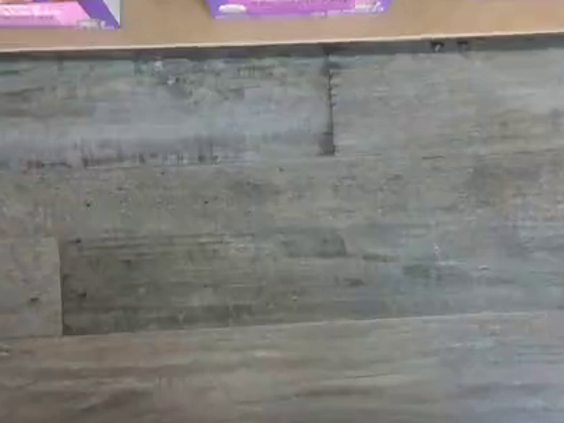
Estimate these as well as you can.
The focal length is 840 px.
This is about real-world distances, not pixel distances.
Query: How much distance lies between the point at (337, 330) and the point at (553, 22), point to point? Use a full sentence.
Result: The Euclidean distance from the point at (337, 330) to the point at (553, 22) measures 0.302 m.
Query: How far is the point at (59, 35) located from the point at (308, 59)? Use a full sentence.
Result: Going straight from the point at (59, 35) to the point at (308, 59) covers 0.210 m.
Query: Is the point at (444, 63) less than 0.53 m from the camera? (yes/no)
Result: No.
Query: How far away from the viewer does the point at (553, 22) sit? Use a full sentence.
Result: Measured from the camera, the point at (553, 22) is 0.669 m away.
Query: How far off is the point at (59, 35) from whoever took this picture? Use a full sentence.
Result: The point at (59, 35) appears at a camera distance of 0.661 m.
Query: Which of these two is further from the camera: the point at (308, 59), the point at (106, 16)? Use a full sentence.
Result: Out of the point at (308, 59) and the point at (106, 16), the one further from the camera is the point at (308, 59).
